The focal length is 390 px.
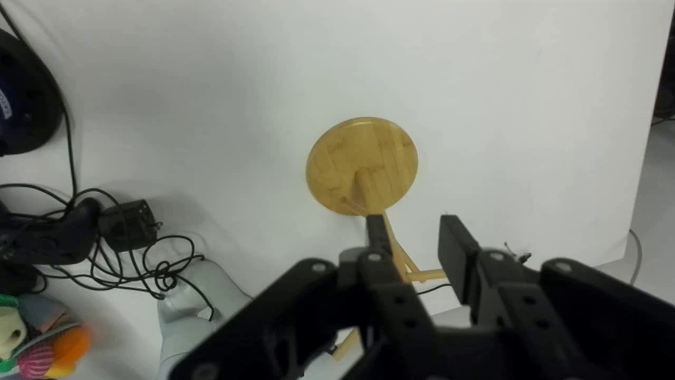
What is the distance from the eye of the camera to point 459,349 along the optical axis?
0.089 metres

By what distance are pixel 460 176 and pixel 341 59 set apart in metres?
0.265

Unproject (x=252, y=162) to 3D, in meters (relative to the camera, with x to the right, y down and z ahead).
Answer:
(-0.121, -0.039, 0.539)

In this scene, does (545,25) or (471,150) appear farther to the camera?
(471,150)

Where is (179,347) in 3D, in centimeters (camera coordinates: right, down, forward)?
(-21.0, 20.6, 50.9)

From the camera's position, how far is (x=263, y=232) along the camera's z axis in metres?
0.616

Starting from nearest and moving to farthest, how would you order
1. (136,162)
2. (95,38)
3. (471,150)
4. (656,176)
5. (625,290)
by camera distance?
(625,290) < (95,38) < (136,162) < (471,150) < (656,176)

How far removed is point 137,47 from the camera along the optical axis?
0.435 meters

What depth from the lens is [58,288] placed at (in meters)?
0.621

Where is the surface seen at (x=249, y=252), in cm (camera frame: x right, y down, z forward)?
(-14.7, 10.1, 63.6)

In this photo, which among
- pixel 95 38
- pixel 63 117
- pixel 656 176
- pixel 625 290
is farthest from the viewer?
pixel 656 176

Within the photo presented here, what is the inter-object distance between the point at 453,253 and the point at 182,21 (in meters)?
0.409

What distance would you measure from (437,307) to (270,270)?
1.181 feet

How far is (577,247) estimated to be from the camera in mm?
739

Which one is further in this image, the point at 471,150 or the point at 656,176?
the point at 656,176

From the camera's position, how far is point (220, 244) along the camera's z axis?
0.619 m

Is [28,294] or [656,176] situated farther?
[656,176]

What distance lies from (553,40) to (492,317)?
19.85 inches

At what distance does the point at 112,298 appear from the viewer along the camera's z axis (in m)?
0.652

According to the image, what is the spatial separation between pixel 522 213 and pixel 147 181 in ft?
1.964

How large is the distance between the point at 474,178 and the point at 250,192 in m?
0.347

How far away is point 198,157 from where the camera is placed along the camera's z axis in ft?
1.718

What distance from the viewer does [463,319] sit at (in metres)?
0.822
